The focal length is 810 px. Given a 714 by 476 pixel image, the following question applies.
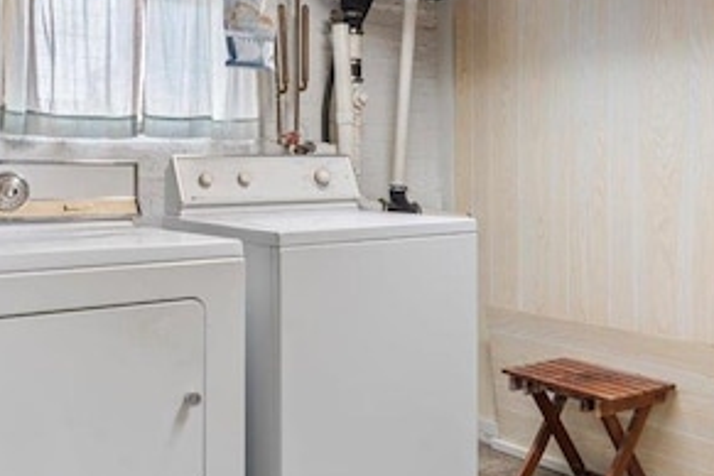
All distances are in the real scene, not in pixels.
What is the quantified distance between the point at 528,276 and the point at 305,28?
1.46 meters

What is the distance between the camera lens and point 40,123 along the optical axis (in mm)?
2782

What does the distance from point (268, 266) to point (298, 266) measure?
0.08 m

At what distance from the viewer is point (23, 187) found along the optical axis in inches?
95.1

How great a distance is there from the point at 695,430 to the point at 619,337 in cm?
43

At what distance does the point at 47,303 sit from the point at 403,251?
1085 millimetres

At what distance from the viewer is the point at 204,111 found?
3130mm

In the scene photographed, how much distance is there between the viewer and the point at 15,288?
71.8 inches

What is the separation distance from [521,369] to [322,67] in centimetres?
153

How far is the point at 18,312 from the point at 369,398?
1.07 meters

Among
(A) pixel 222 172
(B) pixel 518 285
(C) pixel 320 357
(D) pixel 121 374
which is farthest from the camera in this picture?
(B) pixel 518 285

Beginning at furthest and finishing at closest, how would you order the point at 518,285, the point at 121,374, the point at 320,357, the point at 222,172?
the point at 518,285 > the point at 222,172 > the point at 320,357 > the point at 121,374

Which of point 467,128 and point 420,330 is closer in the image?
point 420,330

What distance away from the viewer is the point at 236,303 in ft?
7.16

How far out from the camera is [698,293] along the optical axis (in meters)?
2.97

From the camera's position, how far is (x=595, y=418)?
328 centimetres

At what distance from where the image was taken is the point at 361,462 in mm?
2458

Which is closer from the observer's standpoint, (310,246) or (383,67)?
(310,246)

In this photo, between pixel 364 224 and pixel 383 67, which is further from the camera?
pixel 383 67

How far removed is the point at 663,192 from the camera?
3.04 m

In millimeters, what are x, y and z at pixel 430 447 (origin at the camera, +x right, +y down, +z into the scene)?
(231, 656, 2621)

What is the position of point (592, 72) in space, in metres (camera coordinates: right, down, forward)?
(0.95, -0.68, 3.24)

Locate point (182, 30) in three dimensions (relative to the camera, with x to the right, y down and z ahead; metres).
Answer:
(-0.68, -0.81, 3.06)
